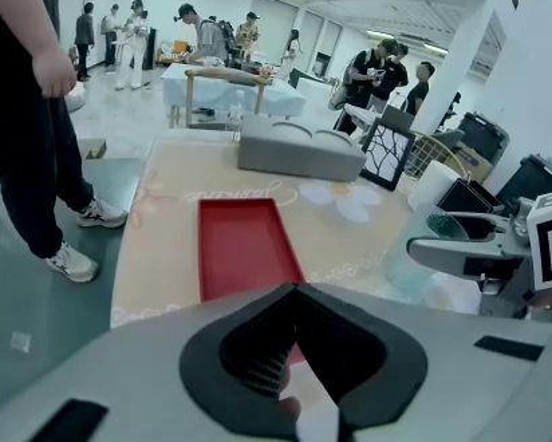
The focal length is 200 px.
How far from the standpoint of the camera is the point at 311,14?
11.539ft

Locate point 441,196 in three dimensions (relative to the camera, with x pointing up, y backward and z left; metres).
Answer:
(0.037, -0.315, -0.315)

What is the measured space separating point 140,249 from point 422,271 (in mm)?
322

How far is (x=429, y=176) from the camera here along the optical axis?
0.337m

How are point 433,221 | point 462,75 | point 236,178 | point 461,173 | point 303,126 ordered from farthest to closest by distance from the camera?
point 462,75
point 461,173
point 303,126
point 236,178
point 433,221

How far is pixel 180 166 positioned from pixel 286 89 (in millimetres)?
1992

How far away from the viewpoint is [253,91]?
59.41 inches

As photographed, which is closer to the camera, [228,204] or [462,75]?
[228,204]

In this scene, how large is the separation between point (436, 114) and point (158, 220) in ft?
9.085

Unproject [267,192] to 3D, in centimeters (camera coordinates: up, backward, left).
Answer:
(4.5, -31.8, 1.4)

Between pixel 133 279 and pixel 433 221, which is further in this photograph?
pixel 433 221

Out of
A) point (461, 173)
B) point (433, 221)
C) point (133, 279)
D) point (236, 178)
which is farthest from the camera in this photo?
point (461, 173)

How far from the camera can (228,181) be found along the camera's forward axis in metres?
0.312

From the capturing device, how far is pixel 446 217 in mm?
215

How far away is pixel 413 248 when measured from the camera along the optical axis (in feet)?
0.592

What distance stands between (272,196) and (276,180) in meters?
0.046

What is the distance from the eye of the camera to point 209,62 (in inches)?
53.88

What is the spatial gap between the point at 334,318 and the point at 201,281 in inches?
5.75

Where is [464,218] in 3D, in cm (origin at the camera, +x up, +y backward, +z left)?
(-0.7, -20.3, -24.3)

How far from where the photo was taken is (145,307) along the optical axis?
6.50 inches

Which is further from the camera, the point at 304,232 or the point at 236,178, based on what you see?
the point at 236,178

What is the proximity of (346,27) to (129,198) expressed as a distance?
616.6 centimetres

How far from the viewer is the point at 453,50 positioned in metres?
1.259
